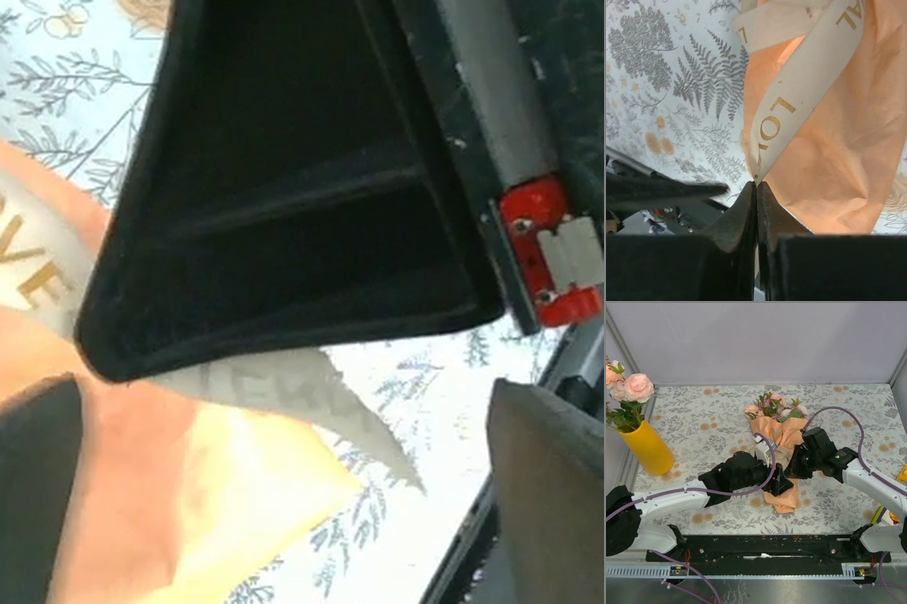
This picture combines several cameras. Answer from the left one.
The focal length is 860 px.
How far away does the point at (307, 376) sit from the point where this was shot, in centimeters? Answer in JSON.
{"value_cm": 15.0}
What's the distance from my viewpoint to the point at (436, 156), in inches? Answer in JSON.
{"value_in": 4.4}
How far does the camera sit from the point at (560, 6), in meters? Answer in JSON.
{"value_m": 0.092}
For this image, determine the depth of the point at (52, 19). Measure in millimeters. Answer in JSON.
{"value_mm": 312}
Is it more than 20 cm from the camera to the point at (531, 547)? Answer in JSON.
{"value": false}
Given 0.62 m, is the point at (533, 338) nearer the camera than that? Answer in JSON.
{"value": true}
